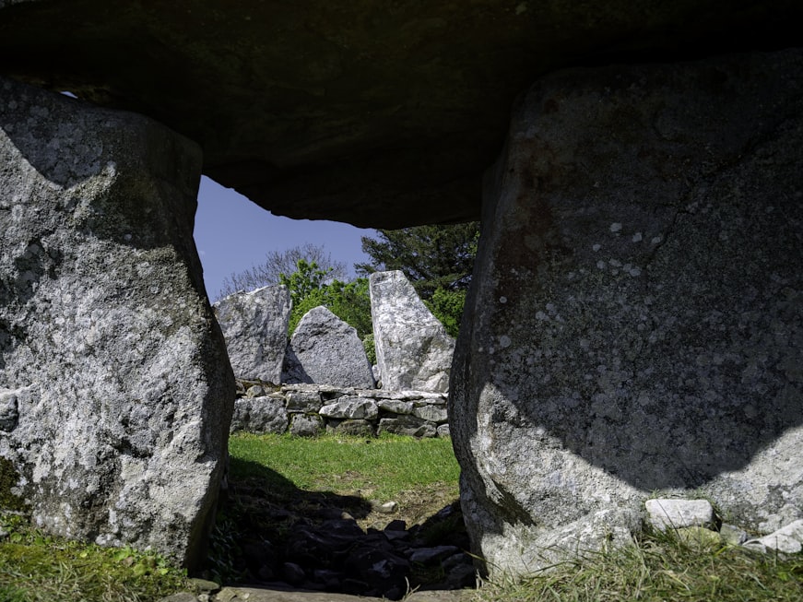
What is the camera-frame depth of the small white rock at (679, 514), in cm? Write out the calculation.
Opposite edges: (647, 514), (714, 514)
True size across the view ~ 27.9 cm
Apparent size = 714 - 647 = 67 px
Focal length ~ 730 px
Distance = focal length * true size / apparent size = 730 * 27.9 / 67 = 304.0 cm
